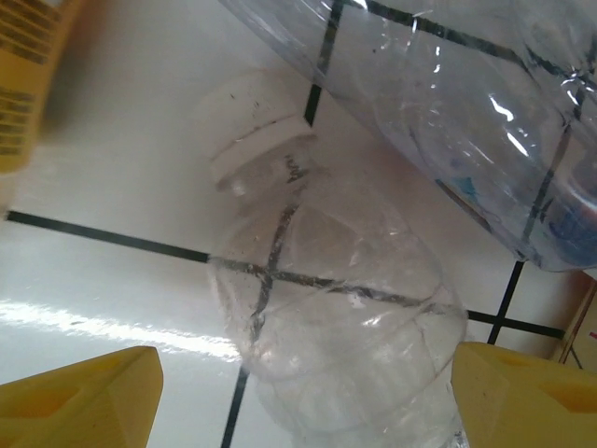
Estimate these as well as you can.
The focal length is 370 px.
Query: Compared to the bottle located at (347,322), which way vertically is the white cap located at (252,116) in the image, down or up?
[1] down
[2] up
Result: [2] up
Query: Taking the bottle located at (347,322) as the fixed target, in which direction, right or left, must the white cap located at (252,116) travel within the frame?
[1] right
[2] left
Result: [1] right
Query: Is the white cap located at (252,116) too wide to grasp if the fingers open to 2 centimetres?
[1] Yes
[2] No
Result: [1] Yes
